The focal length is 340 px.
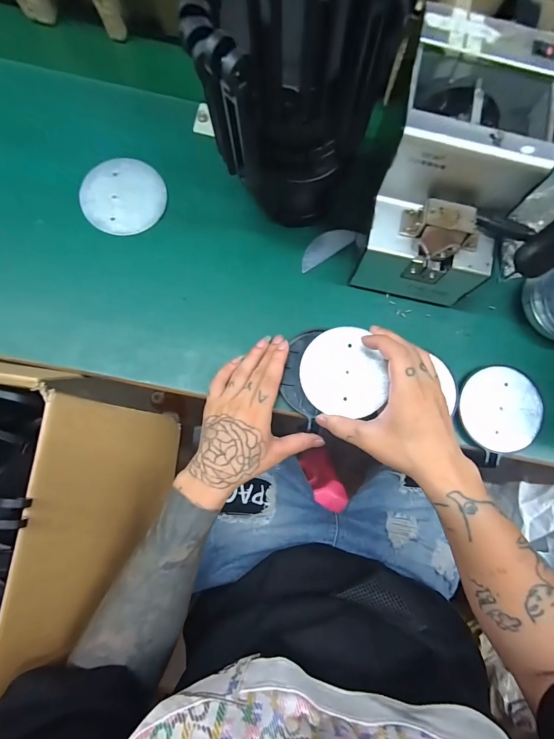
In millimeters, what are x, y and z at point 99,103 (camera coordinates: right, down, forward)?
(-211, -316, 454)

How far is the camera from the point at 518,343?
39.0cm

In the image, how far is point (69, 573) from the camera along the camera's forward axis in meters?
0.316

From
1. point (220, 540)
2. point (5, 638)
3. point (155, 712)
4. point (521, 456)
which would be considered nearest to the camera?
point (155, 712)

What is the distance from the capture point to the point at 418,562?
17.72 inches

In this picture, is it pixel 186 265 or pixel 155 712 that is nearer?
pixel 155 712

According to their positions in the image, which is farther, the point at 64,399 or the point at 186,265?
the point at 186,265

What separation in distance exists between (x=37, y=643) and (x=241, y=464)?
0.770 ft

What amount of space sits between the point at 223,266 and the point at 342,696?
433 millimetres

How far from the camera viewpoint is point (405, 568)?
17.54 inches

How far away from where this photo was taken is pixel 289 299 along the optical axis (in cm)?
40.2

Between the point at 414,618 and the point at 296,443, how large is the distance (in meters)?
0.254

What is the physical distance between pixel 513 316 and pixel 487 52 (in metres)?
0.247

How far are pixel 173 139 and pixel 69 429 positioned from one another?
1.175 ft

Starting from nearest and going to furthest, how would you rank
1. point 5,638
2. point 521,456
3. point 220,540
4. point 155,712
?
point 155,712
point 5,638
point 521,456
point 220,540

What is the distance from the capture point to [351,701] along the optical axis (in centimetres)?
24.5

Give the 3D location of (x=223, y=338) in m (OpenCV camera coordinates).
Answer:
(-0.057, -0.032, 0.389)

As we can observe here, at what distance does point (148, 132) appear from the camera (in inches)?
17.46

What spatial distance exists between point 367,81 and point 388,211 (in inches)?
4.32

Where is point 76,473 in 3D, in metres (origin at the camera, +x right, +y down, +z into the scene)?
(-0.186, 0.101, 0.321)

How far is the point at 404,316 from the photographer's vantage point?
0.396 metres

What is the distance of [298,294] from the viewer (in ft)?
1.320

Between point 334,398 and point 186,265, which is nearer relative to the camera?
point 334,398
